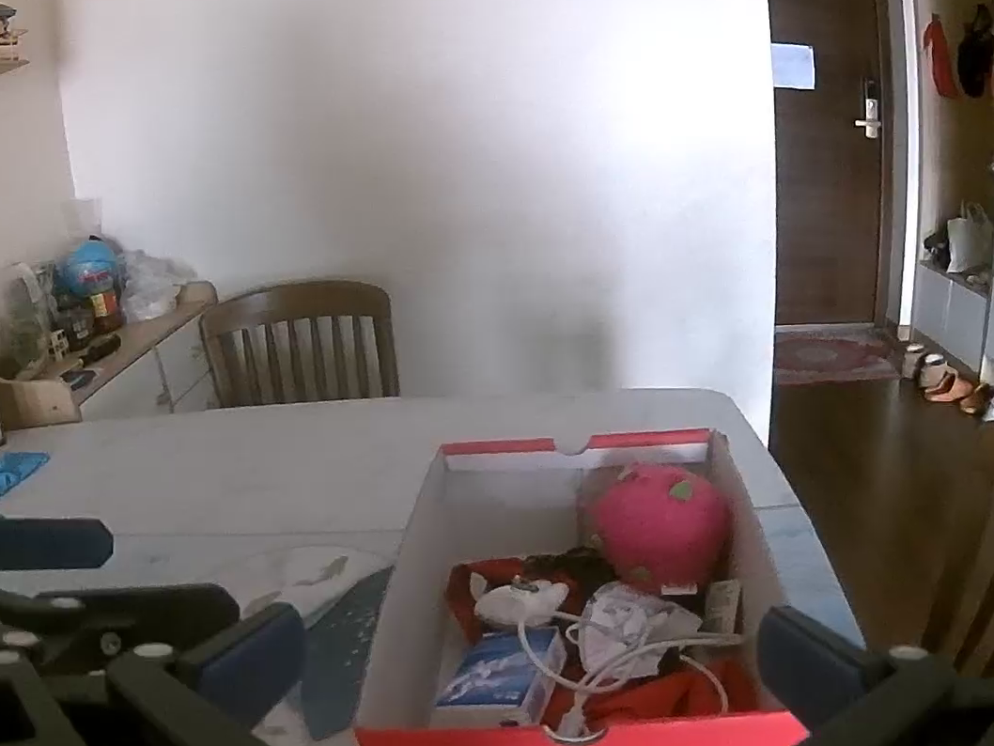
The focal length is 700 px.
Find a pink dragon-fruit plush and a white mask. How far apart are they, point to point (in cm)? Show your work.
Pink dragon-fruit plush: pixel (660, 525), depth: about 44.6 cm
White mask: pixel (516, 605), depth: about 41.5 cm
Difference in the image plane: about 10.3 cm
Depth difference = 44.6 - 41.5 = 3.1 cm
Distance = sqrt(difference in the image plane^2 + depth difference^2) = sqrt(10.3^2 + 3.1^2) = 10.8 cm
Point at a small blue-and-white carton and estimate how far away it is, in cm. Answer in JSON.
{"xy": [496, 673], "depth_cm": 36.5}
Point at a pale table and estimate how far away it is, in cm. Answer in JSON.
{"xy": [220, 461], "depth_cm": 77.0}
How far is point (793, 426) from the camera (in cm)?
241.0
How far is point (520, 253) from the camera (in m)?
1.453
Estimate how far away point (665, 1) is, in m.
1.200
